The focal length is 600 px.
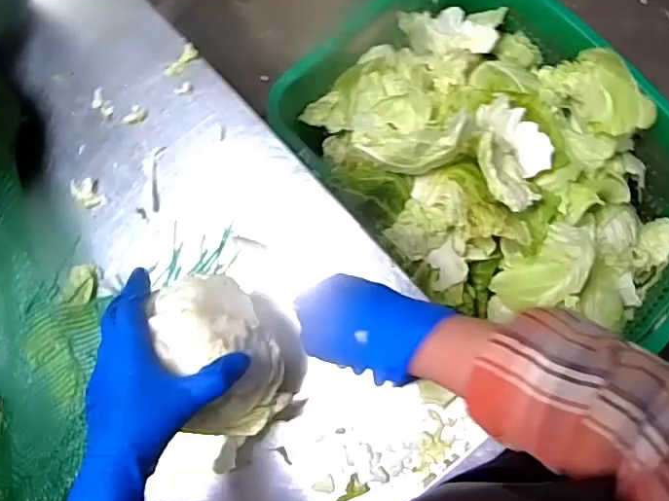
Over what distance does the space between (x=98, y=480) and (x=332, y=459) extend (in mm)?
210

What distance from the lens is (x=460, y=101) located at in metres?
0.74

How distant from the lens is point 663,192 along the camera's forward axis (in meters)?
0.83

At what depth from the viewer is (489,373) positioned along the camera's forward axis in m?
0.33

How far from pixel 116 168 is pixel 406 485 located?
0.40 meters

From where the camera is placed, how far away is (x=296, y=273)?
1.736 ft

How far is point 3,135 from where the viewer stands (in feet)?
1.75

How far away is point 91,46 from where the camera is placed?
1.983 feet

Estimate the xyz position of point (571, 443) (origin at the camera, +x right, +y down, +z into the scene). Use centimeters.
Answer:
(12.8, 10.6, 29.8)

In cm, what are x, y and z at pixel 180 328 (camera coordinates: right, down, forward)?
(-10.7, 5.4, 40.9)

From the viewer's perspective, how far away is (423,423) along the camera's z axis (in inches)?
18.94

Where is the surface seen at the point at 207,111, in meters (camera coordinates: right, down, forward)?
(-0.122, -0.134, 0.560)

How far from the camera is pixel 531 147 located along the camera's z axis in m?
0.72

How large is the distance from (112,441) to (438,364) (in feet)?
0.70

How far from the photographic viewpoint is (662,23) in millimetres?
1261

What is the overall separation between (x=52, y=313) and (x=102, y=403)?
0.18m
